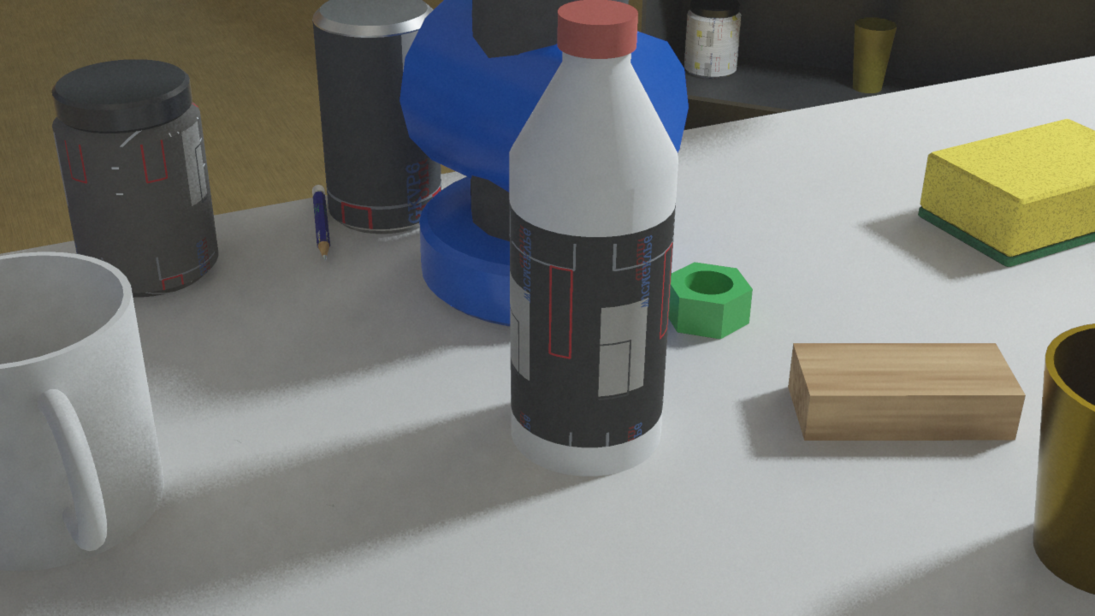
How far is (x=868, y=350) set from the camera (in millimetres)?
611

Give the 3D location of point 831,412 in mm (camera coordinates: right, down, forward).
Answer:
(124, 46, 584)

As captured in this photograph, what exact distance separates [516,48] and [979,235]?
291 mm

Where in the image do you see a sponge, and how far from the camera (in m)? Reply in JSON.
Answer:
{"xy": [1015, 192], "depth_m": 0.719}

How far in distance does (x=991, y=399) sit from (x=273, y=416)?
12.53 inches

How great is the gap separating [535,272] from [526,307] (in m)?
0.019

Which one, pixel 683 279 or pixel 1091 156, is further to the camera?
pixel 1091 156

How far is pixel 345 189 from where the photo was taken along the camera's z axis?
2.448ft

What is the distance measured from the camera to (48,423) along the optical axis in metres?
0.486

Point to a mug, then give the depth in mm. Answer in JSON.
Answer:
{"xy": [54, 402], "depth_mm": 470}

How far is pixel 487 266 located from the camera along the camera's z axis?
2.158 feet

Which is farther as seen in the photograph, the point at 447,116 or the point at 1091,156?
the point at 1091,156

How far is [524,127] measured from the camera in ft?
1.716

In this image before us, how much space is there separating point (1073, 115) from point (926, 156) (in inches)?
5.45

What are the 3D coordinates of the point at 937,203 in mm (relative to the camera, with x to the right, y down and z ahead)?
(223, -60, 766)

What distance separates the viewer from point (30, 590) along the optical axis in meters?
0.505

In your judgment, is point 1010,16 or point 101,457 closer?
point 101,457

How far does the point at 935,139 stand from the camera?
88.1 cm

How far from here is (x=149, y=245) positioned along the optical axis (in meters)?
0.675
